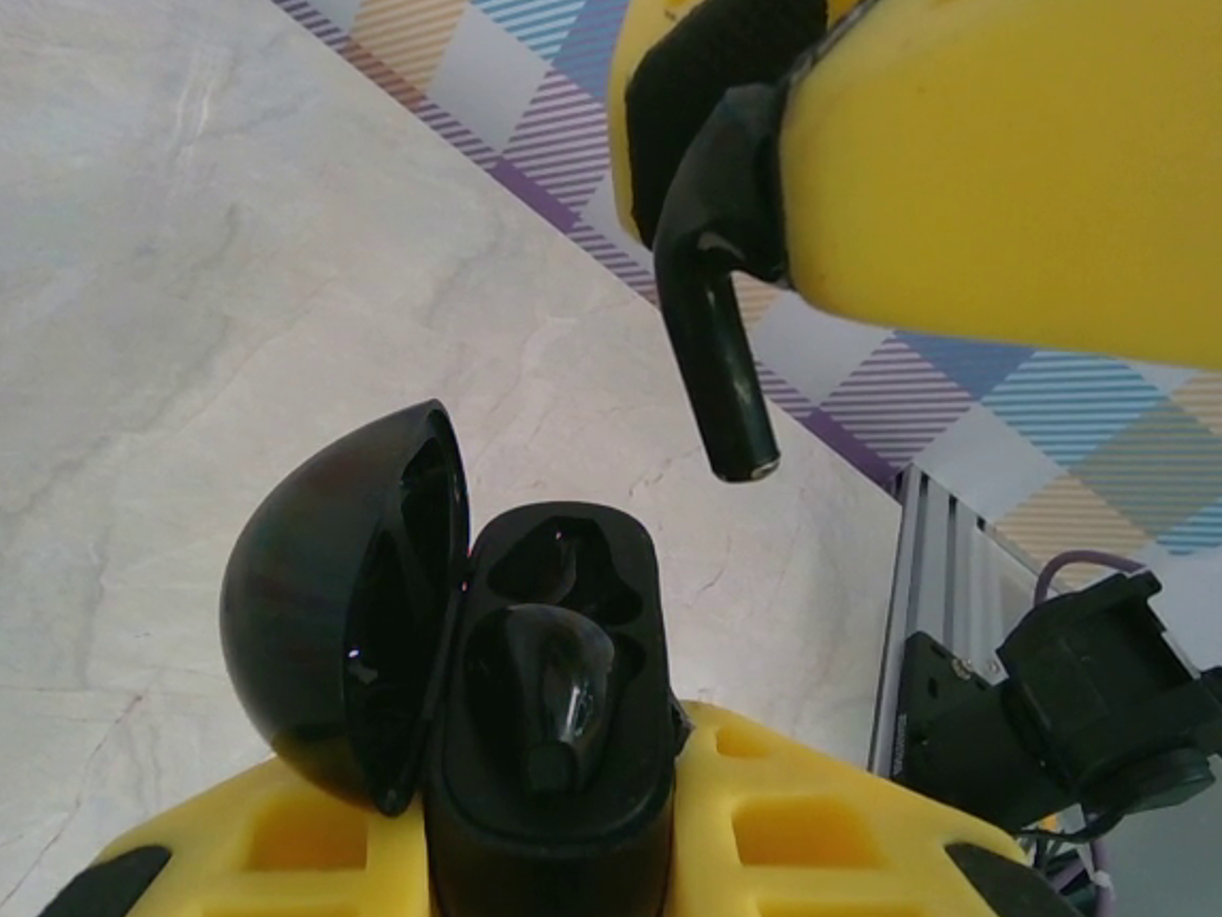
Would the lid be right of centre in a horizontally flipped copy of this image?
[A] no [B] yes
B
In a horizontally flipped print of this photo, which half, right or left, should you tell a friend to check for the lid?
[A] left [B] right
B
